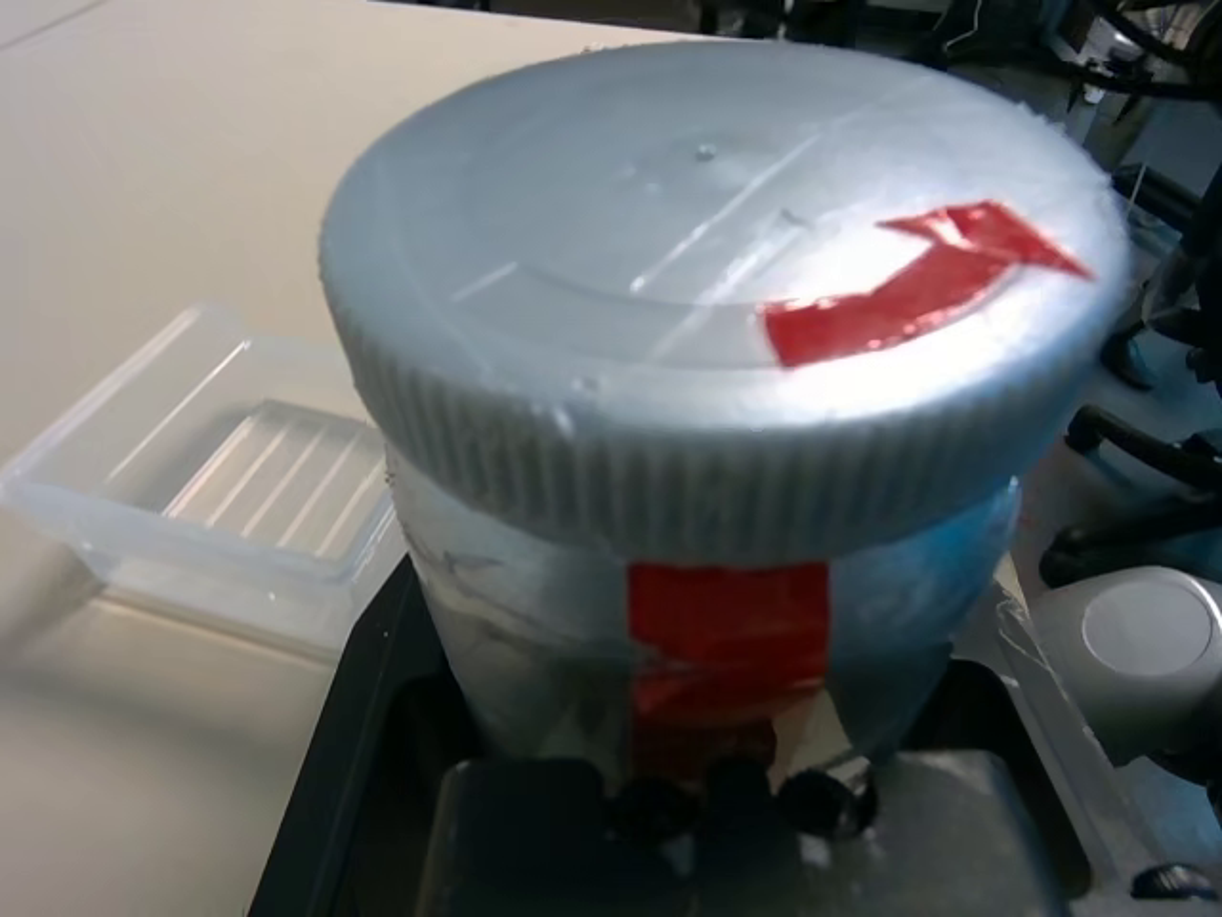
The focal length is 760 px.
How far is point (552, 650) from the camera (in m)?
0.066
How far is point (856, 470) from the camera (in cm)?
4.9
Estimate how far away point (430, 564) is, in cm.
7.0
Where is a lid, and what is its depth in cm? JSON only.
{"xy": [707, 266], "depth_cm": 5.7}
